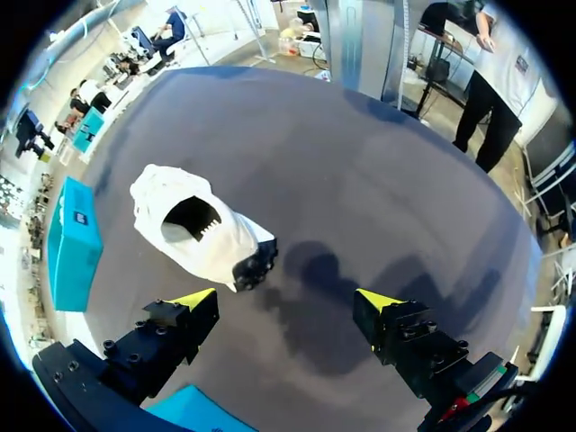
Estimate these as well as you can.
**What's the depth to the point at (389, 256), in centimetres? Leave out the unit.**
22.3

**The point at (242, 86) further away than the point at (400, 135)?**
Yes

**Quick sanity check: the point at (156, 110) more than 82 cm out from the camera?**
No

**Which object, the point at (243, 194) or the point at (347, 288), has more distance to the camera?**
point at (243, 194)

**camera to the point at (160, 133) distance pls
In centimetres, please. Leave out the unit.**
39.0

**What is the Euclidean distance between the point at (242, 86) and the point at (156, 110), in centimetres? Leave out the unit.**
34.1

